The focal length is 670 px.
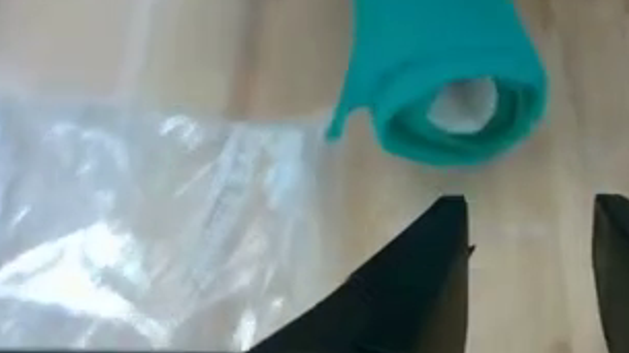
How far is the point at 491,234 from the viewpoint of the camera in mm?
167

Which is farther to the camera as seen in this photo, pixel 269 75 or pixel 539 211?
pixel 269 75

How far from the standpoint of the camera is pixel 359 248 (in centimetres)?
18.2

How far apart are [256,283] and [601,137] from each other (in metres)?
0.101

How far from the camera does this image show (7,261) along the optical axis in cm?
23.2

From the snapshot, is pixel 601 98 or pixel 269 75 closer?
pixel 601 98

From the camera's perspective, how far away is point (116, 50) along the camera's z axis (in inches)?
9.84

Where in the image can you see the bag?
(77, 226)

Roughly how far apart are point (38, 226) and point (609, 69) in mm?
182

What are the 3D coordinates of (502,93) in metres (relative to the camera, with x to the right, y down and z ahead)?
(0.046, -0.020, 0.157)

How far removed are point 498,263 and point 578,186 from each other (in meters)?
0.028

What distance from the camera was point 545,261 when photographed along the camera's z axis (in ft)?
0.521

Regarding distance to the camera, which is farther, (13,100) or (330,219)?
(13,100)

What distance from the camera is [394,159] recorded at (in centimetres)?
18.7

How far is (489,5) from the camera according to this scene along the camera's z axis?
147mm

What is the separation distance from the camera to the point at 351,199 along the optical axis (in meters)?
0.188

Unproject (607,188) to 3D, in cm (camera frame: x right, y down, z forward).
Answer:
(7.3, 0.4, 15.8)

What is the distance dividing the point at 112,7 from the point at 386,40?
5.86 inches
